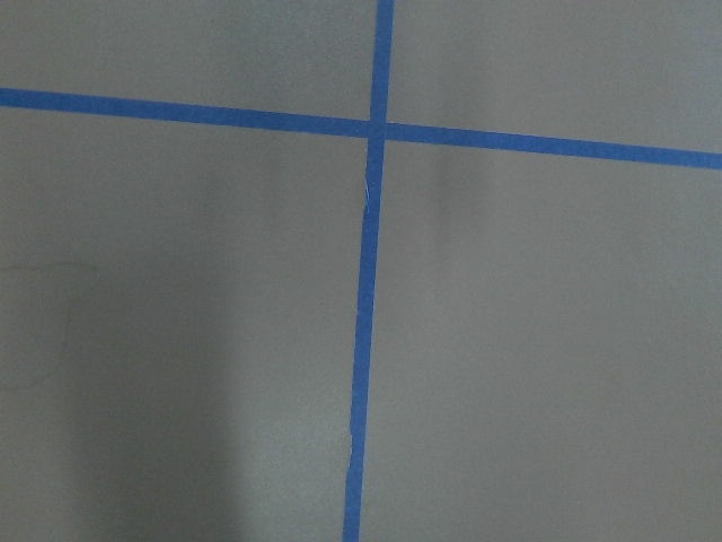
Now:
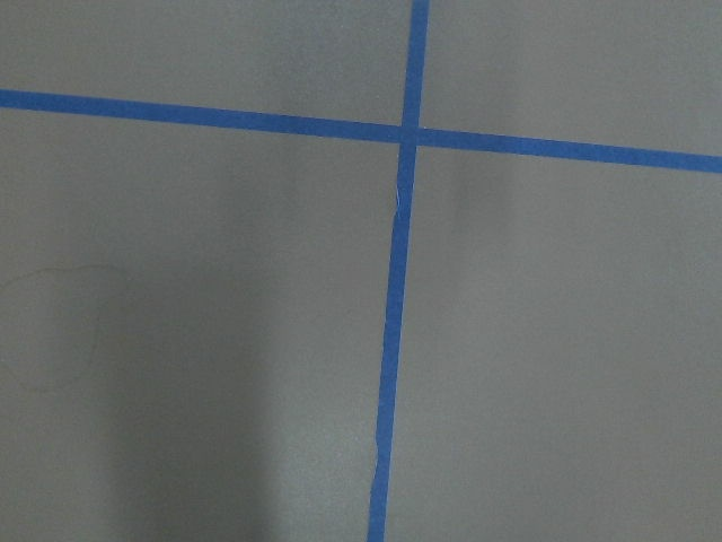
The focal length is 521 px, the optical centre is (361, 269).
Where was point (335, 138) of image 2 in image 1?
[304, 133]
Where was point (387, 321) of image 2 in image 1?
[358, 313]
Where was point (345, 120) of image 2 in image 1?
[314, 115]
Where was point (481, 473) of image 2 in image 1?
[452, 459]
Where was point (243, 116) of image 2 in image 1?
[211, 112]
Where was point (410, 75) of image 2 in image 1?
[377, 70]
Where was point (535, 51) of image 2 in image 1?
[498, 47]
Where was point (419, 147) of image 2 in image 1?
[386, 141]
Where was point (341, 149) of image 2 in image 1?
[310, 144]
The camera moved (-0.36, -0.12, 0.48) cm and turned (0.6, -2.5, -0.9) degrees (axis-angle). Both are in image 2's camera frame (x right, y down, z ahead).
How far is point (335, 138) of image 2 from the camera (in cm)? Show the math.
Match in image 1: (304, 133)
Lens distortion: small
With the camera's turn undone = (304, 133) rotated by (-0.6, 2.5, 0.9) degrees = (329, 139)
Shift in x = 329 - 335 = -6 px, too small to triangulate
Estimated depth ≈ 30.4 cm
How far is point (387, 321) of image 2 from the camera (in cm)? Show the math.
Match in image 1: (358, 313)
Lens distortion: small
With the camera's turn undone = (358, 313) rotated by (-0.6, 2.5, 0.9) degrees = (380, 319)
Shift in x = 380 - 387 = -7 px, too small to triangulate
Estimated depth ≈ 31.2 cm
